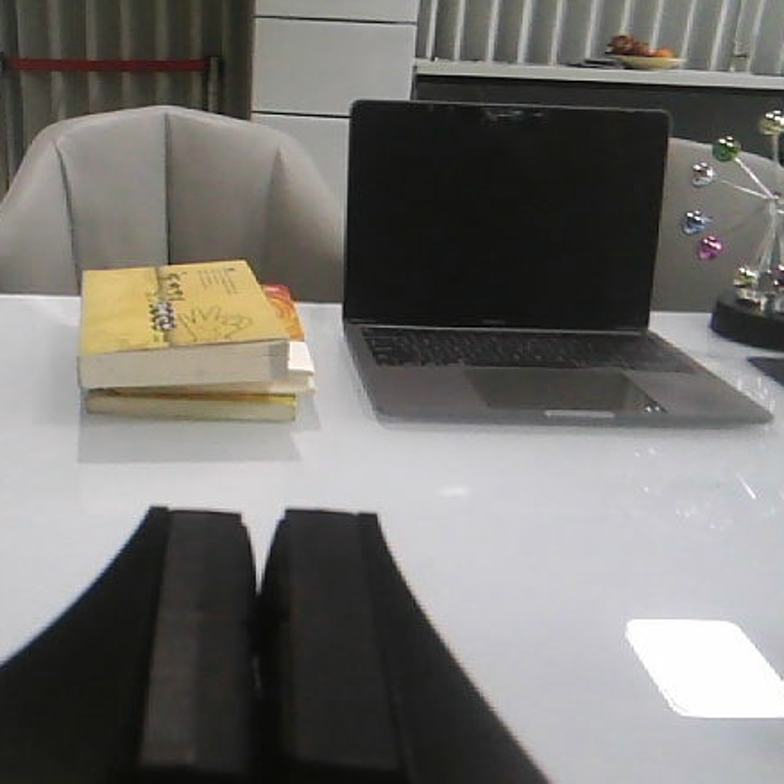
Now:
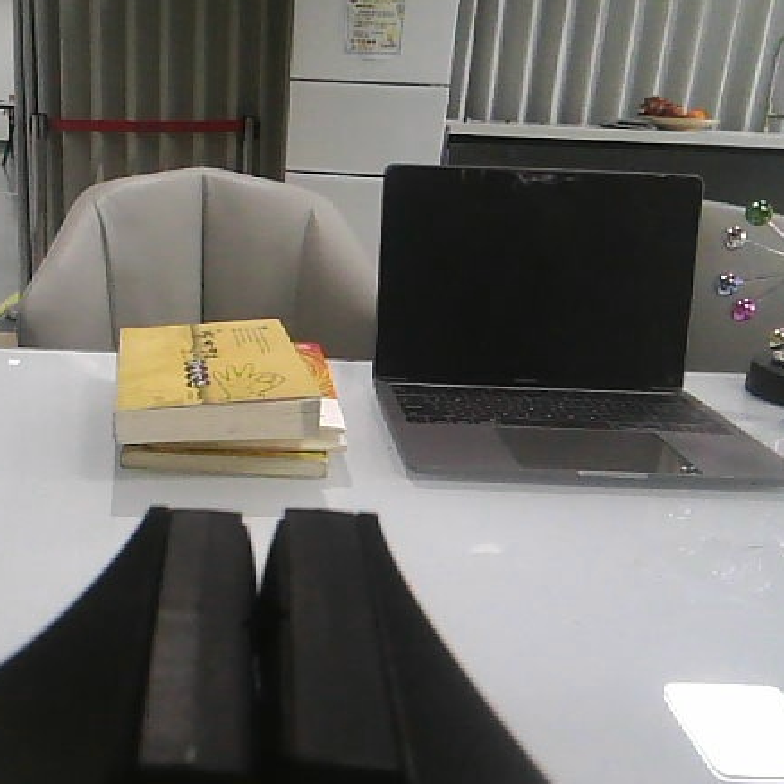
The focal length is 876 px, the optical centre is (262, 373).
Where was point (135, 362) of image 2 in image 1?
[99, 306]
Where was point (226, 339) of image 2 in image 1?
[192, 281]
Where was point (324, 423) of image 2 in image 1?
[293, 366]
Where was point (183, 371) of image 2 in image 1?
[148, 314]
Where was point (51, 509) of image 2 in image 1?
[15, 456]
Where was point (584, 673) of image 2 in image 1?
[550, 609]
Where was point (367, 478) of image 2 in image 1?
[336, 421]
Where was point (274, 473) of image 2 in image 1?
[244, 417]
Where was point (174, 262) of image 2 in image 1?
[138, 205]
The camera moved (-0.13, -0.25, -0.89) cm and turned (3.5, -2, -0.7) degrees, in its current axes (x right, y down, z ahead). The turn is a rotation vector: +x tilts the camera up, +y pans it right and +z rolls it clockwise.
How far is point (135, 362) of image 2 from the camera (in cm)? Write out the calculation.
Match in image 1: (99, 306)
Lens distortion: small
Corrected for the turn = (99, 306) rotated by (-3.5, 2, 0.7) degrees = (131, 358)
Shift in x = 131 - 135 = -4 px, too small to triangulate
Depth ~ 69.9 cm
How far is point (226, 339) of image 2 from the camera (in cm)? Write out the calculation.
Match in image 1: (192, 281)
Lens distortion: small
Corrected for the turn = (192, 281) rotated by (-3.5, 2, 0.7) degrees = (224, 334)
Shift in y = 334 - 339 = -5 px, too small to triangulate
Depth ~ 75.2 cm
